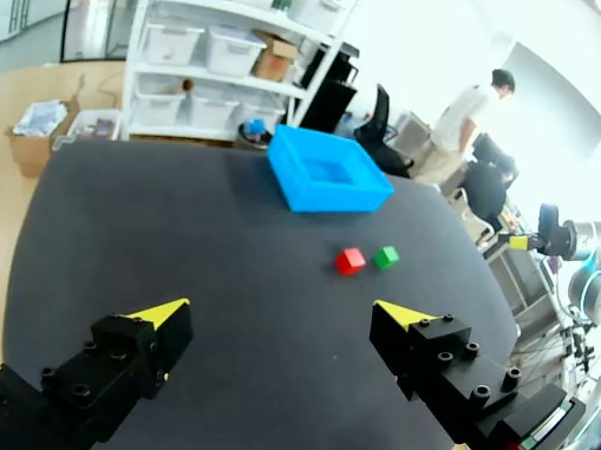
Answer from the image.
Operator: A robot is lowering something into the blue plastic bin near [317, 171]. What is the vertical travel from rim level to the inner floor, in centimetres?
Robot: 6.7 cm
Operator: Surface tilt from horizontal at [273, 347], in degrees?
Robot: 0°
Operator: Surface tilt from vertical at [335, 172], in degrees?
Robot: 86°
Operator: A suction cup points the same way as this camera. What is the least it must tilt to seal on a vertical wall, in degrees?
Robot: 41°
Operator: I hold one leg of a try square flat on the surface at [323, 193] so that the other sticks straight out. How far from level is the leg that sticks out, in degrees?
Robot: 3°
